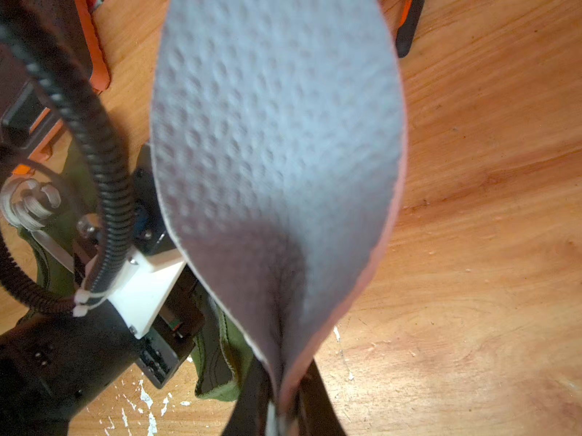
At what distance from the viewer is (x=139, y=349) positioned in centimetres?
16.3

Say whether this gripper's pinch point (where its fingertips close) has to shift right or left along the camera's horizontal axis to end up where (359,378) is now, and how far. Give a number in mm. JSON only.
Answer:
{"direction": "right", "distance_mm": 59}

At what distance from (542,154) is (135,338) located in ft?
0.979

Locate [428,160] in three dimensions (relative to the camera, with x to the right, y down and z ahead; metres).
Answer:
(0.109, -0.043, 0.198)

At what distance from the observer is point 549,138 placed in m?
0.171

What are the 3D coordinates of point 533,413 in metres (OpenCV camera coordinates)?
(0.158, 0.119, 0.168)

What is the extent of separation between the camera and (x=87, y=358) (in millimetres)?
140

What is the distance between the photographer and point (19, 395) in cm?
11.8

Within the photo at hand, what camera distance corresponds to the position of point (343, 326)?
216 mm

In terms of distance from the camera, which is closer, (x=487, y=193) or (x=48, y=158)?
(x=487, y=193)

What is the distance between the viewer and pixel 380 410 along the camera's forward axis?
0.201m

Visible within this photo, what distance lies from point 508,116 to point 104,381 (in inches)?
12.51

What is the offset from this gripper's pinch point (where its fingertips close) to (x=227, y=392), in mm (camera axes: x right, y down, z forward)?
(-62, 116, 152)

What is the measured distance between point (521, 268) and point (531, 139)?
84mm

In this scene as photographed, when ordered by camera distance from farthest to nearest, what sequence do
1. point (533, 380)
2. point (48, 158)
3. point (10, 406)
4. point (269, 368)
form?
point (48, 158)
point (533, 380)
point (10, 406)
point (269, 368)

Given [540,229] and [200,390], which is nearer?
[540,229]

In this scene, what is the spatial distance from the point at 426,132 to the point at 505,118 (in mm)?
51

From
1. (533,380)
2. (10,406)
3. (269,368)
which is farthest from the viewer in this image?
(533,380)

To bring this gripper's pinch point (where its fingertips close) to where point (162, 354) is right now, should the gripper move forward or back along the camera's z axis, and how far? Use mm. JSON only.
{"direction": "forward", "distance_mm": 67}

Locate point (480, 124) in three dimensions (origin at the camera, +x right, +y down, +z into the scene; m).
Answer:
(0.142, -0.065, 0.186)

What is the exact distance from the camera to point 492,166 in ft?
0.598

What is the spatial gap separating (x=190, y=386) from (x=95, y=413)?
0.597 ft

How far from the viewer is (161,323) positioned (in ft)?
0.548

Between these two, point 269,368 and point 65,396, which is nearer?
point 269,368

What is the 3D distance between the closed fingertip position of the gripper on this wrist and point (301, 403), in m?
0.026

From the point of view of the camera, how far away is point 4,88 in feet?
1.237

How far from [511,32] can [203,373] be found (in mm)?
383
